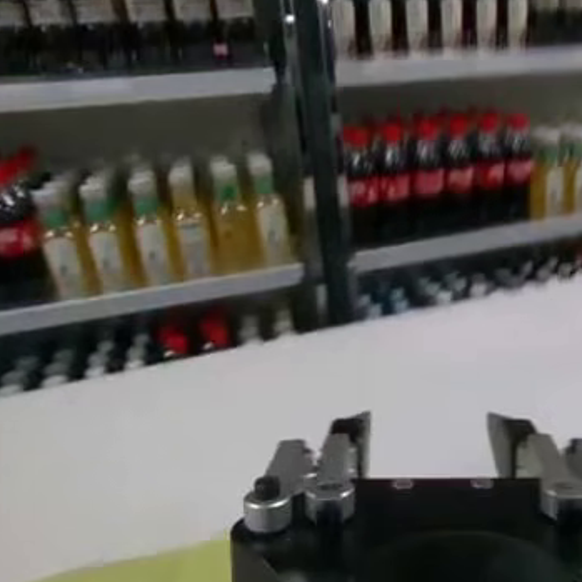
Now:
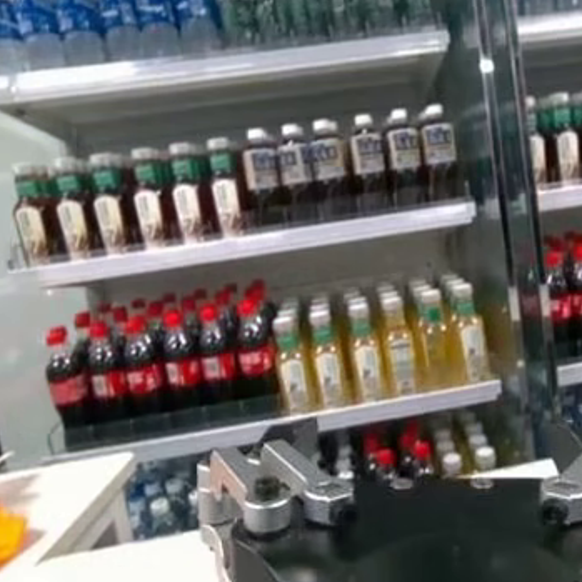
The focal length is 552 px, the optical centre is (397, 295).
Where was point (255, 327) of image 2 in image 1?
[10, 200]
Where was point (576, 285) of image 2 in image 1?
[383, 169]
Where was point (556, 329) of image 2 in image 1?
[356, 212]
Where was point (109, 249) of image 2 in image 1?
out of view
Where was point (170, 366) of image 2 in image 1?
out of view
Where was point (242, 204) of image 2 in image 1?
out of view
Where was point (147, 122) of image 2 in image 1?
out of view
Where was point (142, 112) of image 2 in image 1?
out of view
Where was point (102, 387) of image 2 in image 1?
out of view
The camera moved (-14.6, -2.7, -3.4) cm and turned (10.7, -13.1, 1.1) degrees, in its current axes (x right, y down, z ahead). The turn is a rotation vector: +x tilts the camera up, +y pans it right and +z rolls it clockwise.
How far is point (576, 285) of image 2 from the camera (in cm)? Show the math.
Match in image 1: (383, 169)
Lens distortion: small
With the camera's turn undone = (383, 169) rotated by (-10.7, 13.1, -1.1) degrees = (508, 272)
Shift in x = 508 - 576 = -68 px
Pixels from centre = 508 - 397 = 111 px
Depth = (focal length * move right - pixels from centre * move ahead) / shift = (552 * (-14.6) - 111 * (-3.4)) / (-68) = (-8059.2 - (-377.4)) / (-68) = -7681.8 / (-68) = 113.0 cm
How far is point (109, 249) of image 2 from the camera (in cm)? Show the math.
Match in image 1: out of view, so can't triangulate
Depth by eye ≈ 104.8 cm
